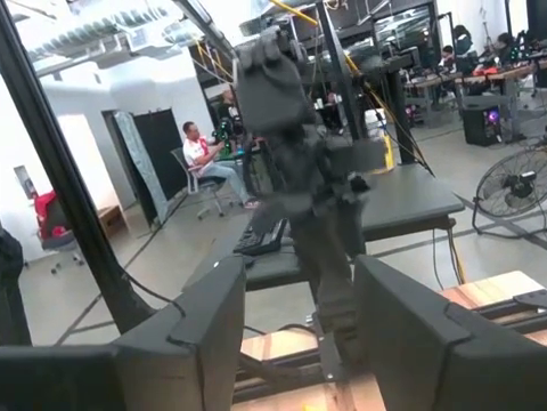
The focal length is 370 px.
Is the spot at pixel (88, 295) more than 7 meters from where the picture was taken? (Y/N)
N
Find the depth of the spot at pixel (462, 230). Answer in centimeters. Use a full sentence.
From where the picture was taken, the spot at pixel (462, 230) is about 299.4 centimeters away.
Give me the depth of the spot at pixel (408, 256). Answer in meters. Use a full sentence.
The spot at pixel (408, 256) has a depth from the camera of 2.714 meters.
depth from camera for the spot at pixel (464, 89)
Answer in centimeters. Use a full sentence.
Looking through the camera, the spot at pixel (464, 89) is about 555.9 centimeters away.
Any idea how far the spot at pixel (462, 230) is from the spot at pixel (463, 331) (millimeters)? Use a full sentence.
Between the spot at pixel (462, 230) and the spot at pixel (463, 331), the distance is 3296 millimeters.
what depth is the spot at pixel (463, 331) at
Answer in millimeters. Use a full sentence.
Measured from the camera, the spot at pixel (463, 331) is 62 millimeters away.
